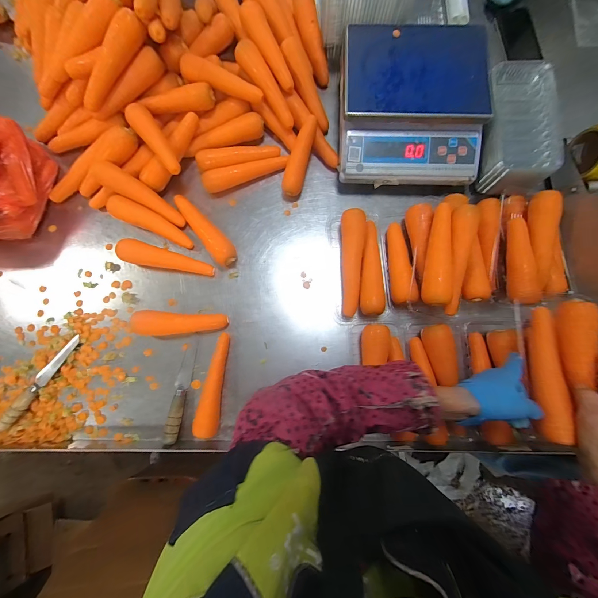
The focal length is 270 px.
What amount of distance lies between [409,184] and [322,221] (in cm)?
20.2

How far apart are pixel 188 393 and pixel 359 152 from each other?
1.936ft

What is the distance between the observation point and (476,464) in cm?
123.3

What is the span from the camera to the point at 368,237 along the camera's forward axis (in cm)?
54.0

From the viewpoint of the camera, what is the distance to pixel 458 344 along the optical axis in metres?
0.51

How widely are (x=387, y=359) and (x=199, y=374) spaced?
363 mm

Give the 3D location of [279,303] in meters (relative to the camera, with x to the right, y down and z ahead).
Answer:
(-0.040, 0.009, 0.551)

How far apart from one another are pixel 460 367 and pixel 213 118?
2.386ft

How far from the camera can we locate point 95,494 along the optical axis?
106.0 cm

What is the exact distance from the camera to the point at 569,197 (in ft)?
1.78

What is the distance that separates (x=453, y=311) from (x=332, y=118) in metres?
0.53

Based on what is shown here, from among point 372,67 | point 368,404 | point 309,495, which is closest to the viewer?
point 309,495

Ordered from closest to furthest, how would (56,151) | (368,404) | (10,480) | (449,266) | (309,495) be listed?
(309,495), (368,404), (449,266), (56,151), (10,480)

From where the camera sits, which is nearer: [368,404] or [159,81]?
[368,404]

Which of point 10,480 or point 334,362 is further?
point 10,480

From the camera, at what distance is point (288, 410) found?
0.30m

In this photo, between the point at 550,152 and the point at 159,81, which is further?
the point at 159,81

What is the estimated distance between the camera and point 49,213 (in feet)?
1.96

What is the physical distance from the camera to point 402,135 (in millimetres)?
554

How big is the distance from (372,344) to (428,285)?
14.5 centimetres

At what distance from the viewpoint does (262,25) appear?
548mm

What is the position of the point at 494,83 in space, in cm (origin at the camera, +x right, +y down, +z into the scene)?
(39.2, -43.3, 53.7)

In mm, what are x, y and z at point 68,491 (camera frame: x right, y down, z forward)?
(-1059, 886, 1226)
